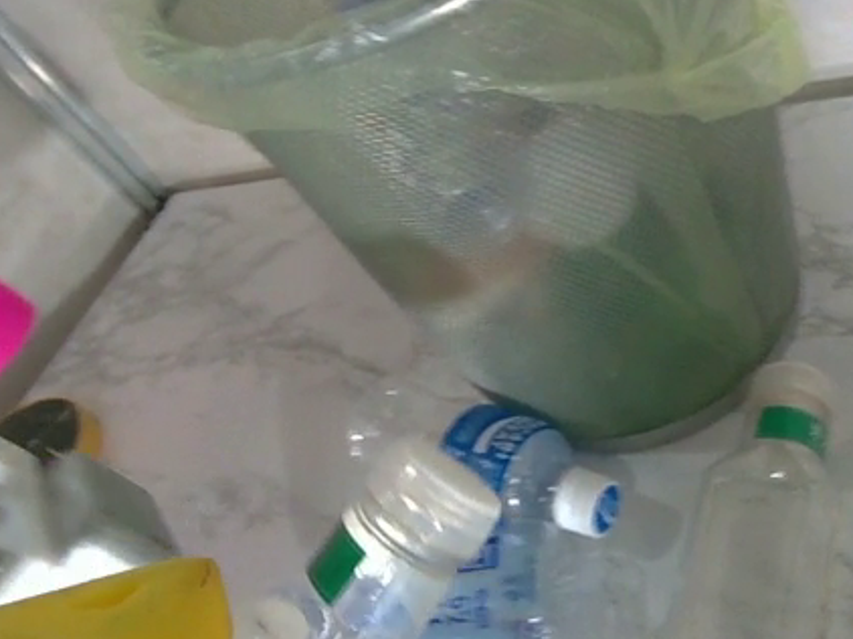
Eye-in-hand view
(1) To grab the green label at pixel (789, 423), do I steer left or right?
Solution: Right!
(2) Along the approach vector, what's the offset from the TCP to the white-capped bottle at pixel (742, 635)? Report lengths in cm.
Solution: About 16 cm, forward only.
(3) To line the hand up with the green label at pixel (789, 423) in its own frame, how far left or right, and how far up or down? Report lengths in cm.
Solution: It's 11 cm right and 14 cm down.
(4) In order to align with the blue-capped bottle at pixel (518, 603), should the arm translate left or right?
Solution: Pretty sure it's left.
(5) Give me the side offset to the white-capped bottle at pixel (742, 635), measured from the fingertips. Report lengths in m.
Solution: Approximately 0.08 m right.
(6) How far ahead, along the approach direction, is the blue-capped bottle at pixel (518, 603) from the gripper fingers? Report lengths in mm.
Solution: Around 193 mm to go.
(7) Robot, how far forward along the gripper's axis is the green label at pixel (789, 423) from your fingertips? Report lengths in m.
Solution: Something like 0.24 m.
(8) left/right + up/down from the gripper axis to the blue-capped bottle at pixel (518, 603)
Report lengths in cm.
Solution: Move 1 cm left and 20 cm down.
